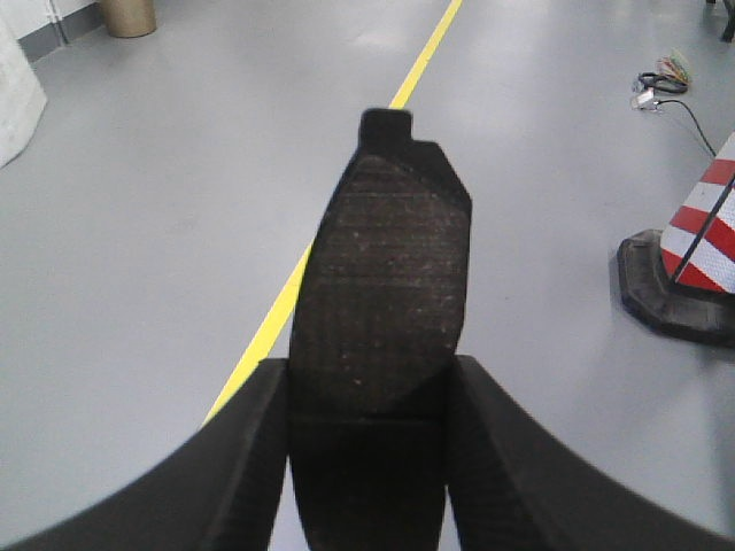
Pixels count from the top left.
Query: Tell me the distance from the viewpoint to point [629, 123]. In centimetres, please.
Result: 223.6 cm
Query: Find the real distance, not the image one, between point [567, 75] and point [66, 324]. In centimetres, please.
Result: 223.6 cm
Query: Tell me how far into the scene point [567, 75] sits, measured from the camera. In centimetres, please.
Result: 256.4 cm
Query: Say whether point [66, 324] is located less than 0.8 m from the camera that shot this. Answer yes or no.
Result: No
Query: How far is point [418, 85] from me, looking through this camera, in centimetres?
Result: 247.8 cm
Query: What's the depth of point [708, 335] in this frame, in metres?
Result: 1.381 m
